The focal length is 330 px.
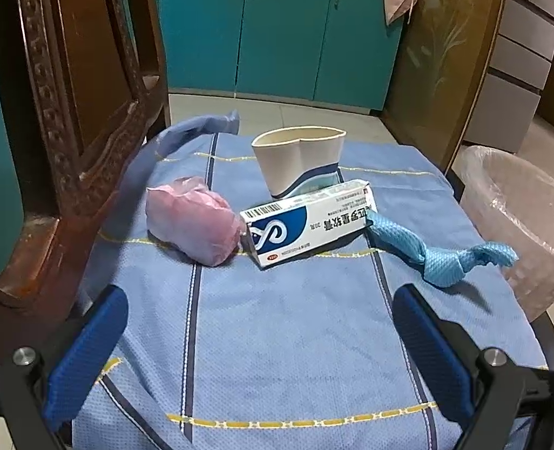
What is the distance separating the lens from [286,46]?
4.974 feet

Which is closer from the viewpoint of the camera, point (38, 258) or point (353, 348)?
point (38, 258)

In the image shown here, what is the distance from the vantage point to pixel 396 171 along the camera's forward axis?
1.468 feet

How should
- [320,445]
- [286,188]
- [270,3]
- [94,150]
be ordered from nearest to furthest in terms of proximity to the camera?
[320,445] < [94,150] < [286,188] < [270,3]

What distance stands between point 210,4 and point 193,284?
1573 mm

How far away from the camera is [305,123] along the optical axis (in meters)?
1.587

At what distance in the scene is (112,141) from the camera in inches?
9.41

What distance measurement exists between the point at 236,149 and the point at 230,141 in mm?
24

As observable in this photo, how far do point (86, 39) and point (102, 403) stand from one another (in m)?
0.245

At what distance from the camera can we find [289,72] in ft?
5.293

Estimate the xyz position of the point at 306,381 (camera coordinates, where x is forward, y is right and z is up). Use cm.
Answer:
(21.4, 2.2, -11.0)

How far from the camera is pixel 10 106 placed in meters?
0.131

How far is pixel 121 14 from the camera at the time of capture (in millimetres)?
231

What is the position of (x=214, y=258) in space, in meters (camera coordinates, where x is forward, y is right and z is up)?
(0.276, -0.052, -0.029)

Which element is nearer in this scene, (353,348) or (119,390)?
(119,390)

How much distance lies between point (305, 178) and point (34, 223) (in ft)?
0.772

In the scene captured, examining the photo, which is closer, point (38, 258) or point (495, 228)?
point (38, 258)

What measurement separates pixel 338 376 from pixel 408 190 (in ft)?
0.909

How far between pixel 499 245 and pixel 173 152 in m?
0.389

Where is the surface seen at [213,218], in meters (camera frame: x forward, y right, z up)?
(0.259, -0.050, 0.005)

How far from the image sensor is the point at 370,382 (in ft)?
0.707

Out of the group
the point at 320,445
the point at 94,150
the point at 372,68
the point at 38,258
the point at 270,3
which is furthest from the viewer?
the point at 372,68

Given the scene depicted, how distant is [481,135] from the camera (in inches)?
67.54
